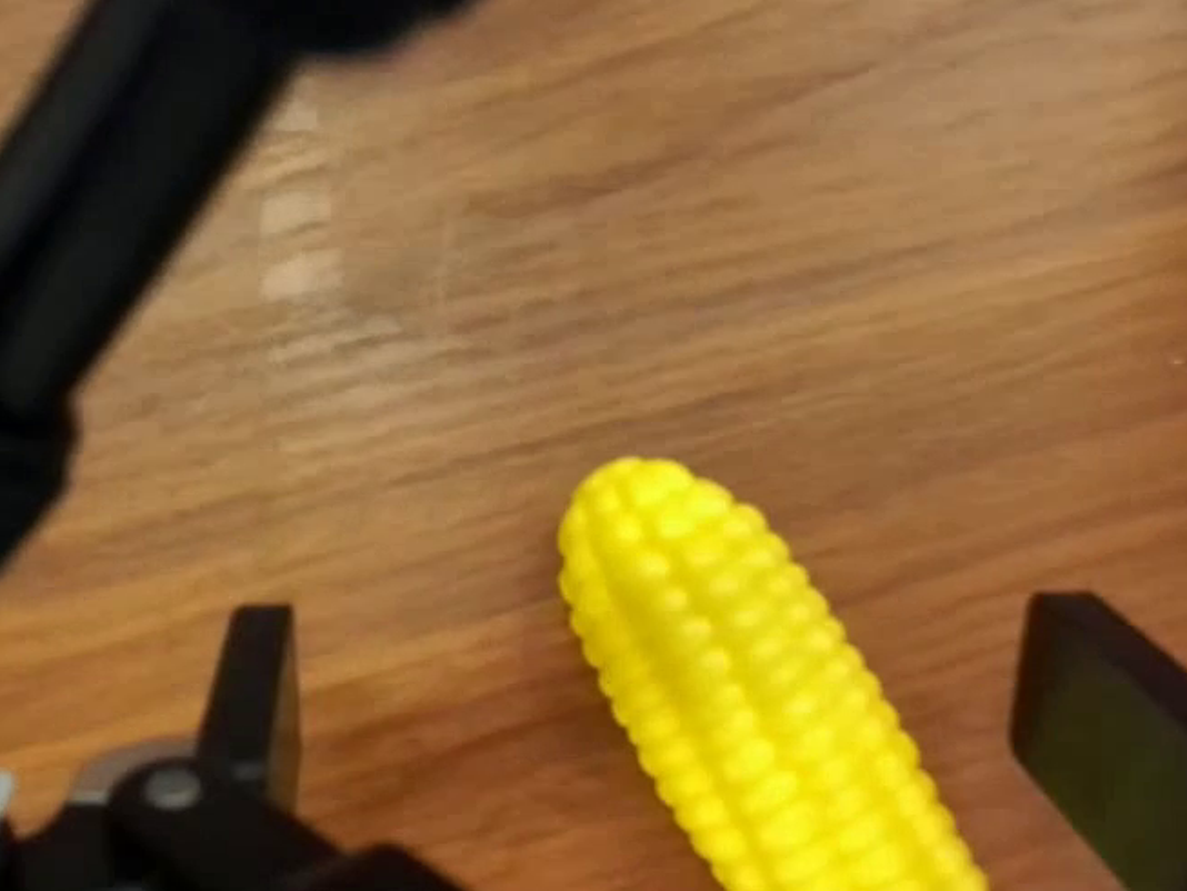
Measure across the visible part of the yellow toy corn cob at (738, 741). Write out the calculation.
True size ≈ 3.0 cm
Edges: (656, 793), (864, 663)
Size in the image = √((864 - 656)² + (793 - 663)²) = 245 px
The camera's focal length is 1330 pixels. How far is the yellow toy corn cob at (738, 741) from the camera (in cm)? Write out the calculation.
Distance from the camera = focal length · true size / size in the image = 1330 · 3.0 / 245 = 16.3 cm
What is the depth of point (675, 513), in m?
0.163
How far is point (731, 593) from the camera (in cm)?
15.9
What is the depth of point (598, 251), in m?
0.194
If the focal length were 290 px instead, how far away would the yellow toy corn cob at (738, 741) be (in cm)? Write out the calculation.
Distance from the camera = focal length · true size / size in the image = 290 · 3.0 / 245 = 3.6 cm
